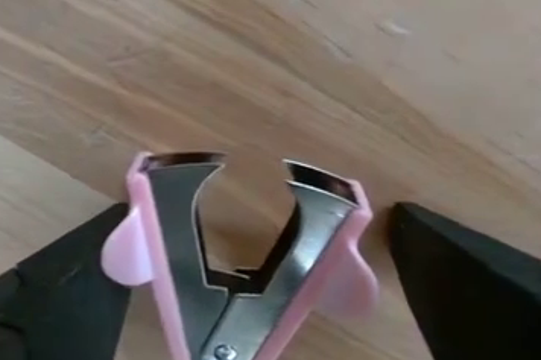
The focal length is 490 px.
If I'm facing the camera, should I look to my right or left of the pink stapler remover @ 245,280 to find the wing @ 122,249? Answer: right
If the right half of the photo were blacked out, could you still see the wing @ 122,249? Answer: yes
